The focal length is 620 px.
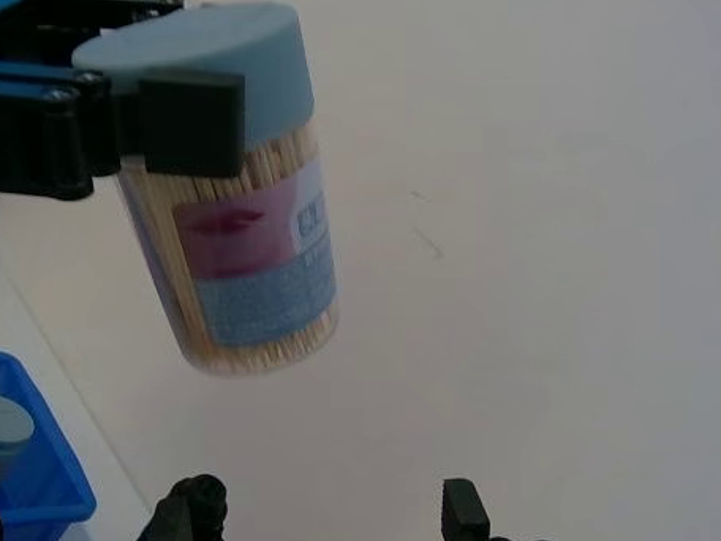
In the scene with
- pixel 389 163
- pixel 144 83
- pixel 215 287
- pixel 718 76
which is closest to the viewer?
pixel 144 83

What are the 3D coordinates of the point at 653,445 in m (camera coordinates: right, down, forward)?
(0.166, 0.100, 0.363)

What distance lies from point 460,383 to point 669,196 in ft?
0.56

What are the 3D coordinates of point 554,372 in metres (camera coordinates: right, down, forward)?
(0.121, 0.064, 0.400)

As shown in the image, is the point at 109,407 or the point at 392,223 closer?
the point at 392,223

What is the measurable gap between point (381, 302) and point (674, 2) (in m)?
0.27

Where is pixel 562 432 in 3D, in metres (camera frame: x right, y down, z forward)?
(0.123, 0.100, 0.389)

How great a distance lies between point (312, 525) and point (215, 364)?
355 mm

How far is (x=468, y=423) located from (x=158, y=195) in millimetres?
323

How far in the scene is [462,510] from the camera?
13.6 cm

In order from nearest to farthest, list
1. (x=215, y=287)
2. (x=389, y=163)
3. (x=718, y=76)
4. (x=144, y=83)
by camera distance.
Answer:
(x=144, y=83)
(x=215, y=287)
(x=718, y=76)
(x=389, y=163)

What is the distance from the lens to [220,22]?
0.13 meters

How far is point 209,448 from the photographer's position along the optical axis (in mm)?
531

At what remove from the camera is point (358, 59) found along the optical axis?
0.53m

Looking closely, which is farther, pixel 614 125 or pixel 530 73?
pixel 530 73

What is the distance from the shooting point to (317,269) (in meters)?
0.15

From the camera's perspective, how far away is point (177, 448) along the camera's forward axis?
0.55 meters

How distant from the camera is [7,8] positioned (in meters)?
0.14

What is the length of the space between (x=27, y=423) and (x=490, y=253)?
0.35m

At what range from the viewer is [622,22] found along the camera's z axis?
0.42 m

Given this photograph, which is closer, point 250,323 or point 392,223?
point 250,323

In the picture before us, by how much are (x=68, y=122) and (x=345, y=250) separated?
39.1cm

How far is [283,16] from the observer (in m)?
0.13
